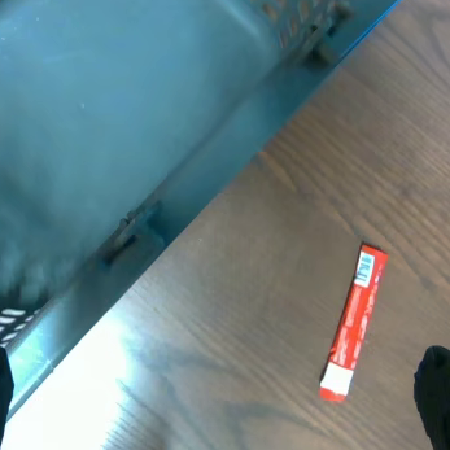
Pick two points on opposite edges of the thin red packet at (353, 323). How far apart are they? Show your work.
True size ≈ 15.9 cm
Opposite edges: (330, 399), (376, 249)
Size in pixels = sqrt((376 - 330)^2 + (399 - 249)^2) = 157 px
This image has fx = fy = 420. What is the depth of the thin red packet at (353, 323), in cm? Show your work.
Distance = focal length * true size / size in pixels = 420 * 15.9 / 157 = 42.5 cm
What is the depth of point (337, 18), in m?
0.16
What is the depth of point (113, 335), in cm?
40.7
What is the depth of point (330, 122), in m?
0.45
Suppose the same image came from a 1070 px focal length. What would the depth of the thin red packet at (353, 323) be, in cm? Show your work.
Distance = focal length * true size / size in pixels = 1070 * 15.9 / 157 = 108.4 cm
